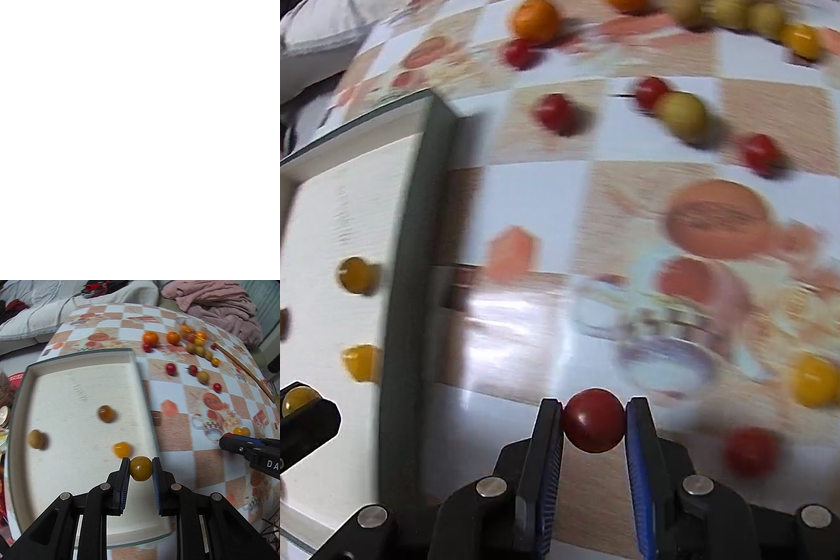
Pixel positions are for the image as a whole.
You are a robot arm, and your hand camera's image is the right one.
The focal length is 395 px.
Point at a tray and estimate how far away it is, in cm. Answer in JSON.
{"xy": [311, 233], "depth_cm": 25.1}
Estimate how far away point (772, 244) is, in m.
0.161
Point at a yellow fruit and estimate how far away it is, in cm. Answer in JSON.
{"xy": [815, 379], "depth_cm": 12.9}
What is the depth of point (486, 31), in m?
0.256
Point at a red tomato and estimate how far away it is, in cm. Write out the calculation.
Location: (594, 420)
Edges: (580, 392), (609, 450)
Size in pixels = √((609 − 580)² + (450 − 392)²) = 65 px
Physical size ≈ 2.0 cm
Depth = focal length × physical size ÷ size in pixels = 395 × 2.0 ÷ 65 = 12.2 cm
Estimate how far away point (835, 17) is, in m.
0.174
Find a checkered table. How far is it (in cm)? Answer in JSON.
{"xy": [760, 274], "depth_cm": 16.0}
